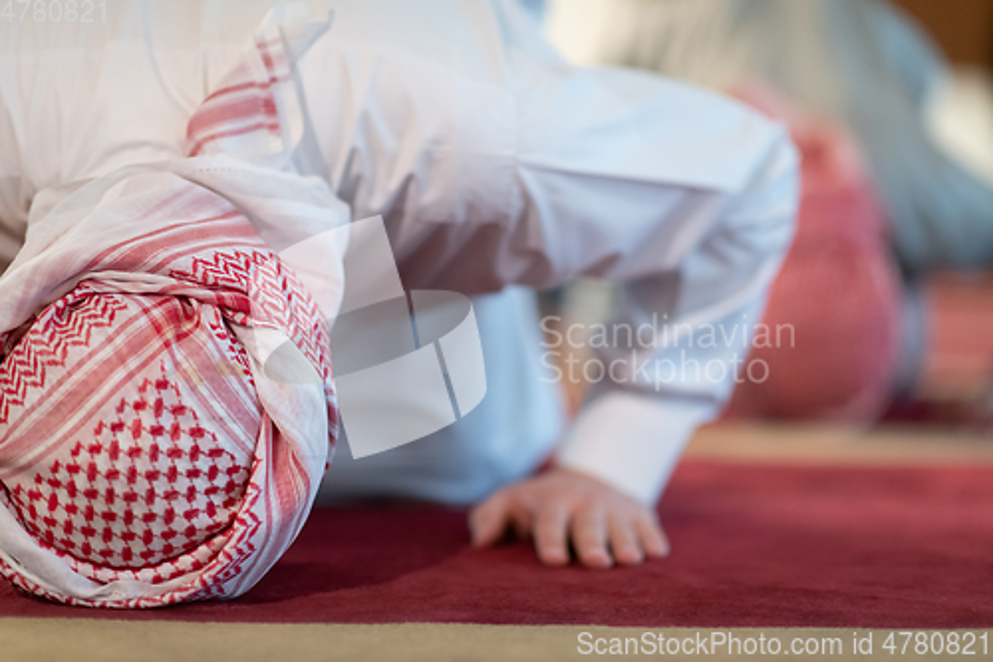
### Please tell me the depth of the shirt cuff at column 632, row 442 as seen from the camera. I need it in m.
0.950 m

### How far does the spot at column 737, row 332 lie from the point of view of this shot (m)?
0.970 m

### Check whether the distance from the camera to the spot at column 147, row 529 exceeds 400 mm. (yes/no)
yes

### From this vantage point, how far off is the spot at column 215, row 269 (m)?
0.693 m

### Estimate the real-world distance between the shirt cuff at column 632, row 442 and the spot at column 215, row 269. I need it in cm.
35.1 cm

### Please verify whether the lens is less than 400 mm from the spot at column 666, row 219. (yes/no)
no

